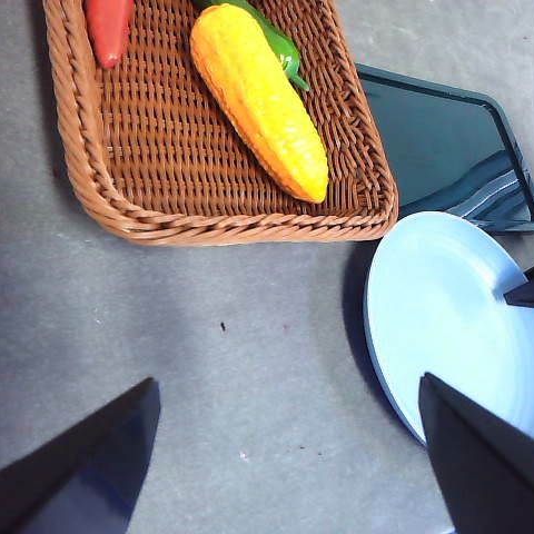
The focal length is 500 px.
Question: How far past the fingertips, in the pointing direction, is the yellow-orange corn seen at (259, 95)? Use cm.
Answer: 22.3 centimeters

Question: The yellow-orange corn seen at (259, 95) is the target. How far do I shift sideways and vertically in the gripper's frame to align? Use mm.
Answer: left: 20 millimeters, then up: 62 millimeters

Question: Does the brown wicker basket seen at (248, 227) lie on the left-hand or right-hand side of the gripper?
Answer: left

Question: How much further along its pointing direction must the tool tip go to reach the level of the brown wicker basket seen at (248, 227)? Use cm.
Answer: 14.5 centimeters

